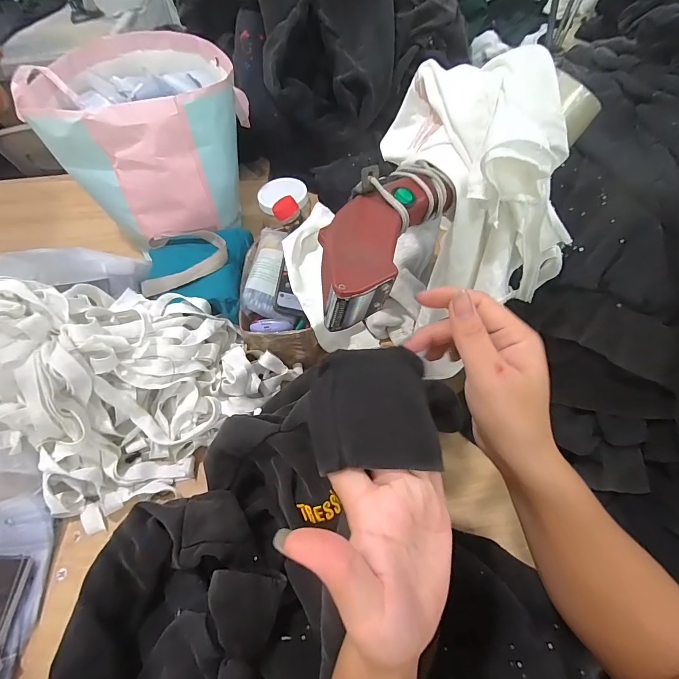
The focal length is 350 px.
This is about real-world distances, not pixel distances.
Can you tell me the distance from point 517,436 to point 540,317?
26.5cm

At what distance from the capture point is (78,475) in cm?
41.4

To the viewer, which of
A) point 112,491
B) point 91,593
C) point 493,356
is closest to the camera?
point 493,356

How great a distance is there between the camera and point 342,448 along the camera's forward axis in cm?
20.1

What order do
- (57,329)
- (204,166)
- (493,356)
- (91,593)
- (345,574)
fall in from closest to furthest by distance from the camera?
(345,574), (493,356), (91,593), (57,329), (204,166)

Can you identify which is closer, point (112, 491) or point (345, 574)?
point (345, 574)

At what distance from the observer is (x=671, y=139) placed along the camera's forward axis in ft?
1.287

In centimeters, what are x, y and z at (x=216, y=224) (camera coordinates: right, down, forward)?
(-21.9, -20.5, 63.1)

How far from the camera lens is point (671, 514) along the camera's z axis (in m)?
0.380

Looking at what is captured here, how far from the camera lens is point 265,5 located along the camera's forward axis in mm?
677

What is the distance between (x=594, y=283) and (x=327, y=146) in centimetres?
58.5

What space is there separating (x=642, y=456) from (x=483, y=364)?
33.7 centimetres

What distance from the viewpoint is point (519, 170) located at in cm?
30.4

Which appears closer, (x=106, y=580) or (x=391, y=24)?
(x=106, y=580)

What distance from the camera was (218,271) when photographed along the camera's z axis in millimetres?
546

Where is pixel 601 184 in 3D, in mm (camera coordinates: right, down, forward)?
(315, -186, 424)

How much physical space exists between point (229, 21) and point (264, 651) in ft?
3.575

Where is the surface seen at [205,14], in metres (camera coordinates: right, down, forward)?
(-0.291, -0.707, 0.769)

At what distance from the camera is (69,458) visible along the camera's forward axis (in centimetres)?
41.5

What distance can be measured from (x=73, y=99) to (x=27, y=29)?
1593 mm

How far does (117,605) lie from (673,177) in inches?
28.08

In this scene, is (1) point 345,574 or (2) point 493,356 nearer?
(1) point 345,574

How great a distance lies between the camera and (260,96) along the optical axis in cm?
71.4
